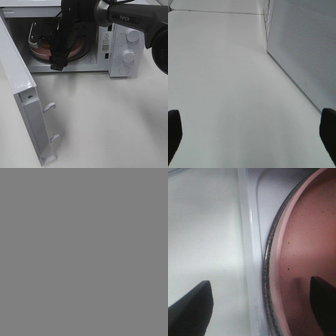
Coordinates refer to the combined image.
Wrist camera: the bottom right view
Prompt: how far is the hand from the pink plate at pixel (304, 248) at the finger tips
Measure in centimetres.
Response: 6.8 centimetres

